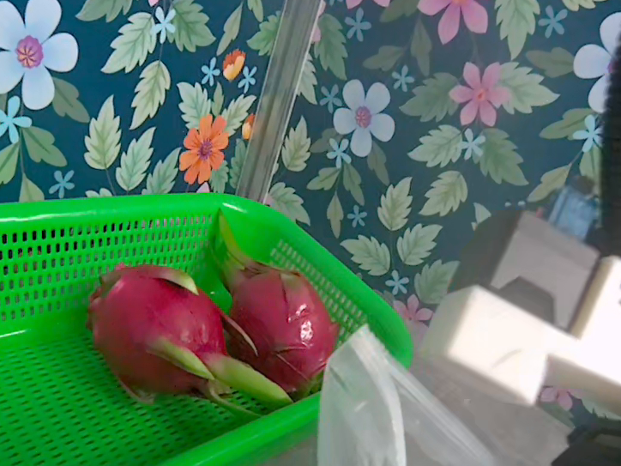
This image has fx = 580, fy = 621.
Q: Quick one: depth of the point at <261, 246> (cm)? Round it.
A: 60 centimeters
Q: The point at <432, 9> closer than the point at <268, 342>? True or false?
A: false
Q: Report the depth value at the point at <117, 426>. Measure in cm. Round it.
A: 44 centimeters
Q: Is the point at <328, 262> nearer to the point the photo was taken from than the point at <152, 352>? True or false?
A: false
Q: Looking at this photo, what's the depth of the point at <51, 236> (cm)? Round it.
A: 48 centimeters
